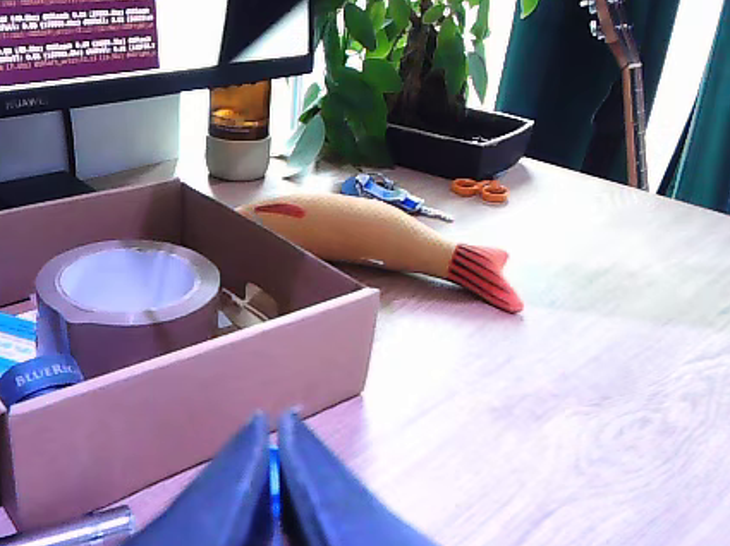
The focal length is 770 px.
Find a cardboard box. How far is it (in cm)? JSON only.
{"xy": [201, 390], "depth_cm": 35.8}
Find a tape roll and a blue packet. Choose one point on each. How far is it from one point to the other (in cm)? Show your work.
Tape roll: pixel (127, 297), depth ≈ 43.5 cm
Blue packet: pixel (0, 342), depth ≈ 47.2 cm
Offset across the image ≈ 8.7 cm
Depth offset = 47.2 - 43.5 = 3.7 cm
Total distance = √(offset across the image² + depth offset²) = √(8.7² + 3.7²) = 9.5 cm
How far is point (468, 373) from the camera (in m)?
0.469
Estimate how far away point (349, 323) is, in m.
0.407
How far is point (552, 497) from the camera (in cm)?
37.6
